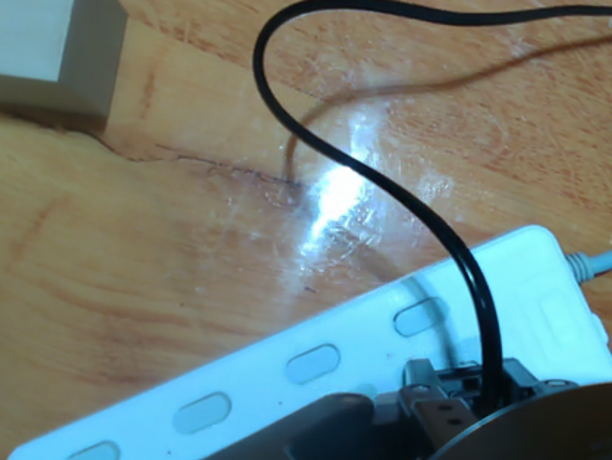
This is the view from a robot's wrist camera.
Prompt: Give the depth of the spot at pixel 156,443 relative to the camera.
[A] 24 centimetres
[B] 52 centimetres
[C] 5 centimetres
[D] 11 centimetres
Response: A

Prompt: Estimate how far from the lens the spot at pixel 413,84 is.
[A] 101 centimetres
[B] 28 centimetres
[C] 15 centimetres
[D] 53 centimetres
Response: B

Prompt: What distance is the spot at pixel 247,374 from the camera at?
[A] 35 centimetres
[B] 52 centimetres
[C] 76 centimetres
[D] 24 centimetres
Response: D

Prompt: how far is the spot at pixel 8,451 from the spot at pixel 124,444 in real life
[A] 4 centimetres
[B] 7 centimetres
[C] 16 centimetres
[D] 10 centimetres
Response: B

